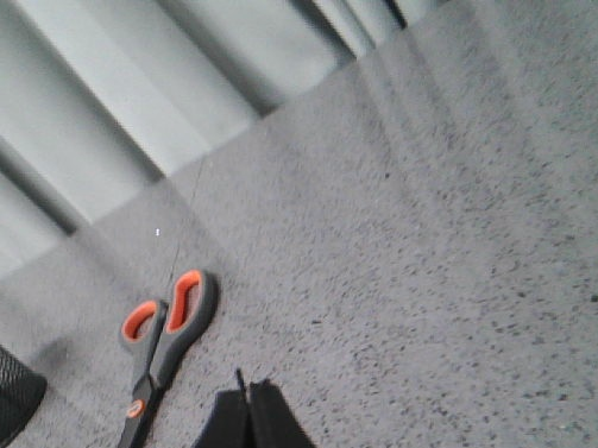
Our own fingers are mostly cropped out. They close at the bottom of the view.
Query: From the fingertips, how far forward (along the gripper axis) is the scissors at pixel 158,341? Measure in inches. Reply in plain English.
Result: The approach-axis offset between the TCP and the scissors at pixel 158,341 is 9.2 in.
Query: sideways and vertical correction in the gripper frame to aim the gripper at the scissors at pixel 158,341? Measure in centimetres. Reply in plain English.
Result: The sideways and vertical offset from the gripper's axis to the scissors at pixel 158,341 is 5.6 cm to the left and 10.0 cm down.
